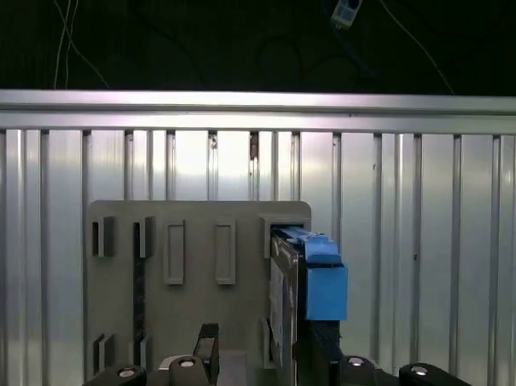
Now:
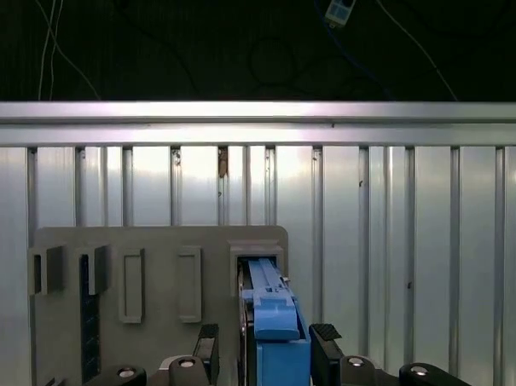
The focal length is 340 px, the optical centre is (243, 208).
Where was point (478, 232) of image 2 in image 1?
[476, 210]
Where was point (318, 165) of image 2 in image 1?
[337, 150]
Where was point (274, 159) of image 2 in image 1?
[298, 144]
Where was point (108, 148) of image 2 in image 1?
[154, 132]
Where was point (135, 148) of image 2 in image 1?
[177, 132]
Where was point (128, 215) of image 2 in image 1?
[170, 191]
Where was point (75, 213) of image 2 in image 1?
[123, 189]
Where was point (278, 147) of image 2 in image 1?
[302, 133]
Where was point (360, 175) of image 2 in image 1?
[373, 159]
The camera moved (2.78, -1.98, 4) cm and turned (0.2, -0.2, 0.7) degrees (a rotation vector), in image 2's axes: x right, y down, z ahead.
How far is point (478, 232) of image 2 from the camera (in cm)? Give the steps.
Same point in image 1: (476, 210)
Lens distortion: small
Without the rotation = (476, 210) rotated by (-0.2, 0.2, -0.7) degrees = (478, 208)
Shift in y = 208 - 232 = -24 px
Pixels from centre = 208 - 208 = 0 px
Depth = (focal length * move down - pixels from centre * move ahead) / shift = (340 * (-1.98) - 0 * 4) / (-24) = (-673.2 - 0) / (-24) = -673.2 / (-24) = 28.1 cm
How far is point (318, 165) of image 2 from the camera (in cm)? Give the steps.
Same point in image 1: (337, 150)
Lens distortion: small
Without the rotation = (337, 150) rotated by (-0.2, 0.2, -0.7) degrees = (338, 150)
Shift in x = 338 - 318 = 20 px
Pixels from centre = 338 - 243 = 95 px
Depth = (focal length * move right - pixels from centre * move ahead) / shift = (340 * 2.78 - 95 * 4) / 20 = (945.2 - 380) / 20 = 565.2 / 20 = 28.3 cm
